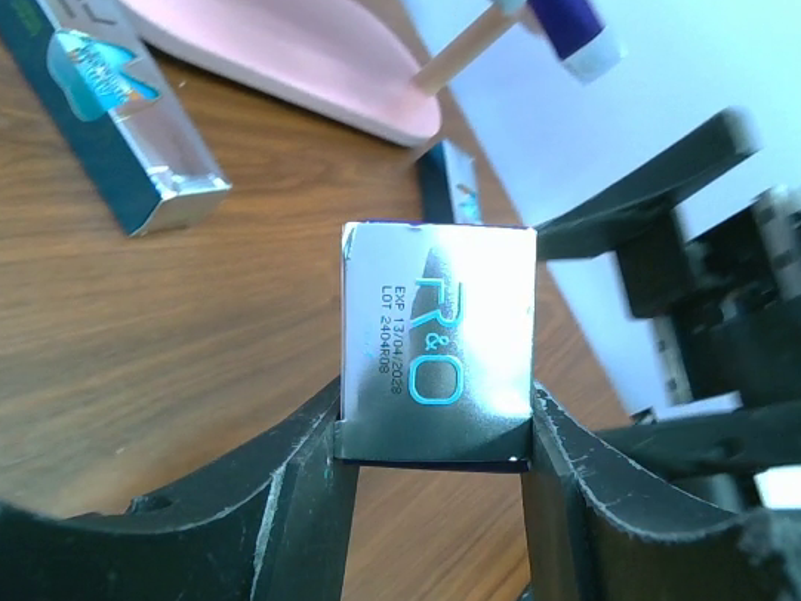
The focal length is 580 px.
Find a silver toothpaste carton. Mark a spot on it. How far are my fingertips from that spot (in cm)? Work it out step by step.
Where the fingertips would meet: pixel (440, 394), depth ≈ 14.8 cm
Silver toothpaste carton: pixel (96, 79), depth ≈ 29.9 cm
Ahead = object depth − fingertip depth = 29.9 − 14.8 = 15.1 cm
Right of the fingertips ≈ -18.9 cm
Down from the fingertips ≈ -14.0 cm
Distance = √(ahead² + right² + down²) = √(15.1² + (-18.9)² + (-14.0)²) = 28.0 cm
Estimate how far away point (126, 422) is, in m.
0.268
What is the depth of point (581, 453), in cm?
9.5
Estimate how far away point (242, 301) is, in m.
0.354
